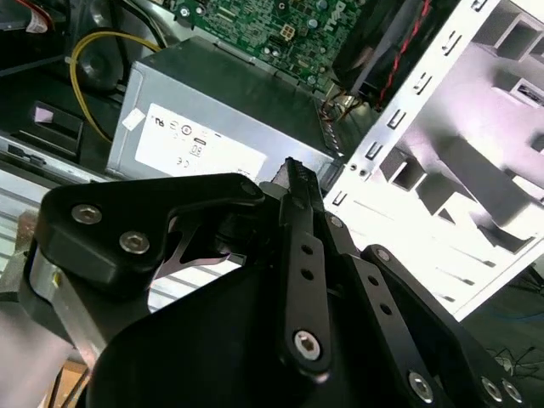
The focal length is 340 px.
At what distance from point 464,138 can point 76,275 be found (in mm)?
392

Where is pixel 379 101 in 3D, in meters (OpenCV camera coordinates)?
(0.063, -0.058, 0.195)

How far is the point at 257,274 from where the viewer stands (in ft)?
0.295

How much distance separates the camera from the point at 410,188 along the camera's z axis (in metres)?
0.352

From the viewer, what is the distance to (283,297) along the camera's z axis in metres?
0.074

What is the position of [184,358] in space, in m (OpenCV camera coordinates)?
(-0.015, 0.028, 0.060)

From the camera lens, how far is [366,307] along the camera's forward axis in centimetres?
8.3

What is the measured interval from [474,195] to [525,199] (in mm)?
56

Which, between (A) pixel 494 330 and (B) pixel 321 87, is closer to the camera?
(B) pixel 321 87

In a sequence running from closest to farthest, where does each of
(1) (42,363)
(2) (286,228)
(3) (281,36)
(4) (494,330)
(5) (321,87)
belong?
1. (2) (286,228)
2. (3) (281,36)
3. (5) (321,87)
4. (1) (42,363)
5. (4) (494,330)

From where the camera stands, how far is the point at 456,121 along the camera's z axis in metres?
0.353

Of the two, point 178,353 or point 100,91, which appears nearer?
point 178,353

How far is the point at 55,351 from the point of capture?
0.407m

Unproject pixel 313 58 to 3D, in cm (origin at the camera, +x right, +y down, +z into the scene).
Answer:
(4.0, -13.6, 31.8)

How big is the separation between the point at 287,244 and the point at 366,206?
0.345 m

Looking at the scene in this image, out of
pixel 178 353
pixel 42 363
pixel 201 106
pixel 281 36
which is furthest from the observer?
pixel 42 363

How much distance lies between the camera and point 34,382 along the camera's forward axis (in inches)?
15.06

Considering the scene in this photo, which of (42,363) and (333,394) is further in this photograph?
(42,363)

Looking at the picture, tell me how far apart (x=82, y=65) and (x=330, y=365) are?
381mm

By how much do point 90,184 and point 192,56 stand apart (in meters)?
0.201

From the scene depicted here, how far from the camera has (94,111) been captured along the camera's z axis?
31.7 cm

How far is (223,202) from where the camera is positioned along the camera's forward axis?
0.105 meters
